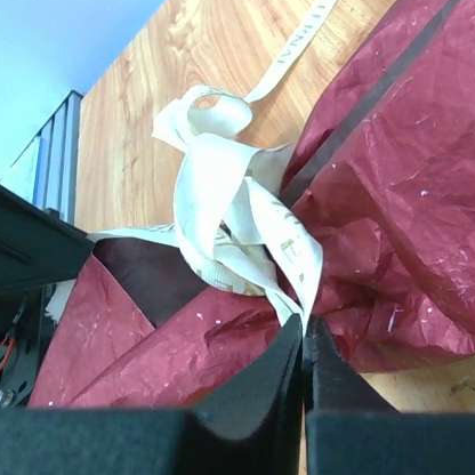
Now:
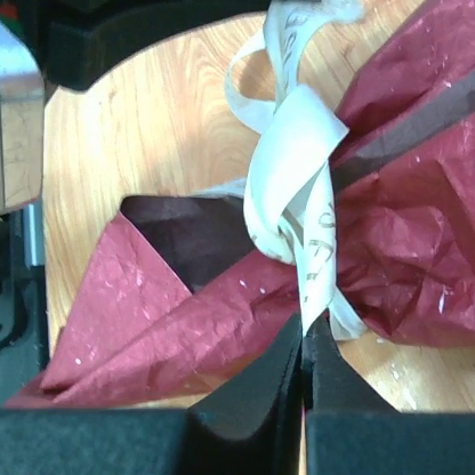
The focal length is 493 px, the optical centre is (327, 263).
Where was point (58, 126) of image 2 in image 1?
[90, 194]
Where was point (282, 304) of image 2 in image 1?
[238, 335]
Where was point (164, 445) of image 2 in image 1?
on the gripper
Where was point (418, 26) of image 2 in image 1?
[369, 51]
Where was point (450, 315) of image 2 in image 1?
[398, 334]
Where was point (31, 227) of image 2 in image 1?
[60, 288]
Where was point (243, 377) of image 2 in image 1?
on the gripper
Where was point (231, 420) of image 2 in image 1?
on the gripper
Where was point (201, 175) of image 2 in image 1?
hidden
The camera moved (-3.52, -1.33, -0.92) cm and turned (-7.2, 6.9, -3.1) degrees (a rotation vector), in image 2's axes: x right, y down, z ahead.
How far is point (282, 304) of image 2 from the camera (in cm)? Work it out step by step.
Same point in image 1: (238, 335)
Lens distortion: small
With the camera's turn undone = (238, 335) rotated by (7.2, -6.9, 3.1) degrees = (174, 267)
Disparity in x = 174 - 282 = -108 px
Pixels from centre = 174 - 327 = -153 px
Depth = (focal length * move right - pixels from centre * move ahead) / disparity = (493 * (-3.52) - (-153) * (-0.92)) / (-108) = (-1735.36 - 140.76) / (-108) = -1876.12 / (-108) = 17.4 cm
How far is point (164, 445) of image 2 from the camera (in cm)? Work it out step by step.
Same point in image 1: it moves with the camera, so can't triangulate
Depth by eye ≈ 3.2 cm
